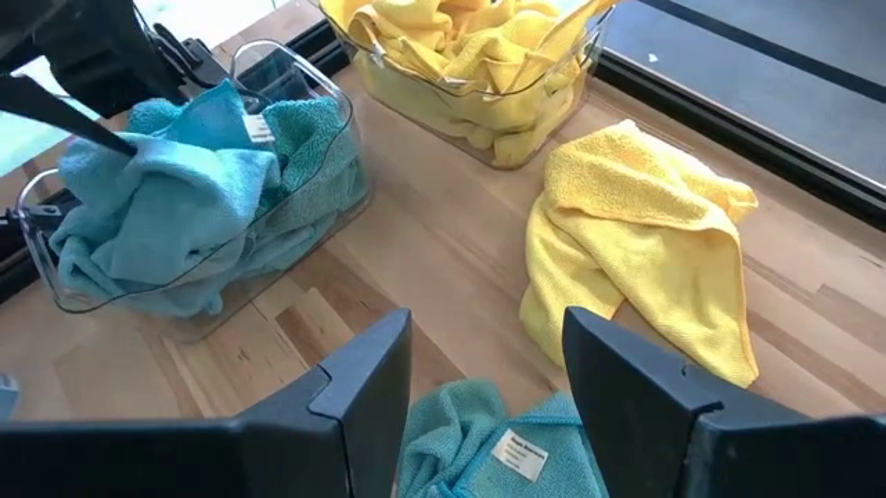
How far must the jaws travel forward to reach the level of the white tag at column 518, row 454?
Around 5.3in to go.
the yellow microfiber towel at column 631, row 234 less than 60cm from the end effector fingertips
Yes.
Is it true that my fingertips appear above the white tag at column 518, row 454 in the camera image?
Yes.
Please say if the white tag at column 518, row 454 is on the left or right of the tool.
Right!
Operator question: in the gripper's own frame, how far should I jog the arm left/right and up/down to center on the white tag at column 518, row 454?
Aligning the claw with the white tag at column 518, row 454 in the gripper frame takes 1.3in right and 6.9in down.
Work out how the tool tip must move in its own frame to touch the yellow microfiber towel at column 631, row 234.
It's 5.3in right, 2.4in down and 9.8in forward in the gripper's frame.
